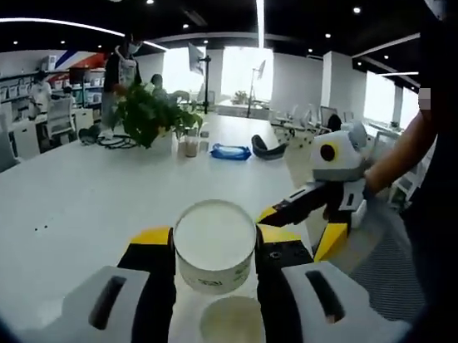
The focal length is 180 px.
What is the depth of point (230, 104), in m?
3.89
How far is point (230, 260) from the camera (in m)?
0.08
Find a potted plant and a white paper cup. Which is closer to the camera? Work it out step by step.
Potted plant: pixel (147, 114), depth ≈ 61.6 cm
White paper cup: pixel (214, 234), depth ≈ 9.8 cm
Depths: 9.8 < 61.6
Closer: white paper cup
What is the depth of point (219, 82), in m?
5.48
